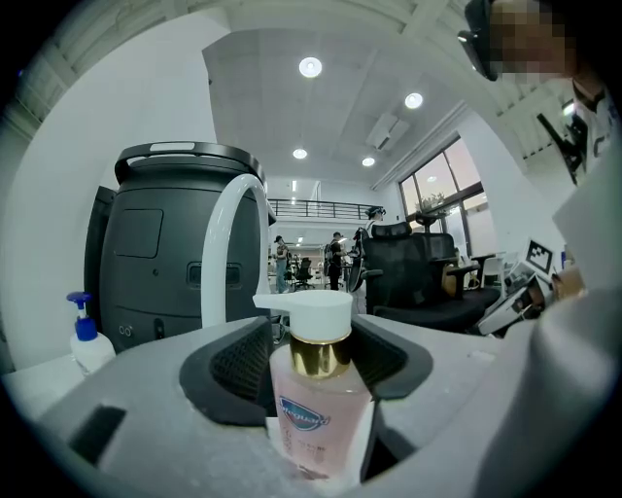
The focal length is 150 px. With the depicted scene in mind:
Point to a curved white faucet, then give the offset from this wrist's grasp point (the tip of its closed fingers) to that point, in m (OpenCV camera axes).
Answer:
(216, 263), offset (-0.066, -0.042, -0.030)

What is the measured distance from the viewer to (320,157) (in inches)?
214.55

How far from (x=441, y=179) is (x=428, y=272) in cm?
557.7

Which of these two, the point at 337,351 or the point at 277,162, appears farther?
the point at 277,162

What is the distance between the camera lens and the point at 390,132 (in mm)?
4081

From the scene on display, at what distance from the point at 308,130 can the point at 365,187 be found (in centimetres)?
385.6

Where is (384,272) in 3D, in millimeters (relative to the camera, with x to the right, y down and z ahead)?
(538, 204, 1008)

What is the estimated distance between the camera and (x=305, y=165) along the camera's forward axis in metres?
5.842

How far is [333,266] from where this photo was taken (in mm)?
3783

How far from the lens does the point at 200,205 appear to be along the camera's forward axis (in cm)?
31.0

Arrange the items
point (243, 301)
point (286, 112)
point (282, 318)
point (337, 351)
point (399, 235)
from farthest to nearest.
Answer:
point (286, 112)
point (282, 318)
point (399, 235)
point (243, 301)
point (337, 351)

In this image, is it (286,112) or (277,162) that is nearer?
(286,112)

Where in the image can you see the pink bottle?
(316, 409)

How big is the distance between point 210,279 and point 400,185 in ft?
25.991

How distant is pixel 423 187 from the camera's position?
16.082ft

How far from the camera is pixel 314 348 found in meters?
0.071

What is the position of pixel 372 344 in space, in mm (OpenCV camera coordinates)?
(31, 51, 63)

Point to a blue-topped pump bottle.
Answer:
(89, 345)

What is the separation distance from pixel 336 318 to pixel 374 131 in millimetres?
6100

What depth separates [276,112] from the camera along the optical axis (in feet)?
11.960
